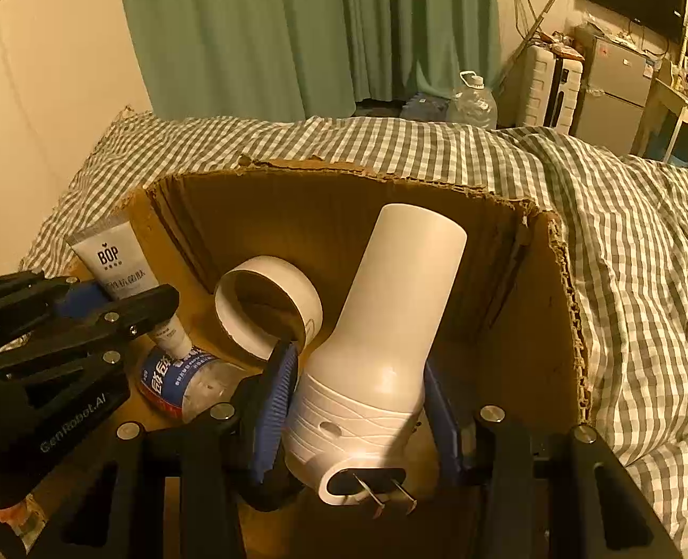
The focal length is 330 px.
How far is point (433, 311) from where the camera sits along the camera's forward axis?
0.342 ft

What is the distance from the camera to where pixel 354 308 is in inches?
4.15

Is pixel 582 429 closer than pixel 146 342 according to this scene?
Yes

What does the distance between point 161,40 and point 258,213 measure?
914 mm

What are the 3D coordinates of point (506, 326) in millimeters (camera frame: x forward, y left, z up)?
(178, -97, -29)

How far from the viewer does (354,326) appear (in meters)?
0.103

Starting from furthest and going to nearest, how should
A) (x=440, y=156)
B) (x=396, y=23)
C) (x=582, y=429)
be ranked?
(x=396, y=23), (x=440, y=156), (x=582, y=429)

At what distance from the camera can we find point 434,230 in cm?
10.2

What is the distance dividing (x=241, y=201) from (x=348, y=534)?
23.9cm

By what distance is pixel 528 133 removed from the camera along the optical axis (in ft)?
1.430

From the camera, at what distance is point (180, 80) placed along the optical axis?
790 mm

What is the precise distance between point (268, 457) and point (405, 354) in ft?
0.168

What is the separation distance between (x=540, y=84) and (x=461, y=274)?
5.524 feet

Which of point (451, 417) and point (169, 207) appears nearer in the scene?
point (451, 417)

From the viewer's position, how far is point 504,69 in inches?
60.59

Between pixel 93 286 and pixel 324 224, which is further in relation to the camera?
pixel 324 224

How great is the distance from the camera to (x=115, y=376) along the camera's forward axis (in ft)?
0.295

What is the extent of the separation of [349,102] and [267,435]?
218.3cm

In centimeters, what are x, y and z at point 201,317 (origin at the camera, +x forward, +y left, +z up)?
(29.7, 13.9, -3.8)

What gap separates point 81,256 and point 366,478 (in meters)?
0.146

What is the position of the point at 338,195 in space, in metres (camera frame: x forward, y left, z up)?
(0.183, 0.003, 0.048)

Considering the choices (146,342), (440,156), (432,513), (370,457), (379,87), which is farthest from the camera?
(379,87)

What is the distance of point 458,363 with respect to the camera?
0.244 meters
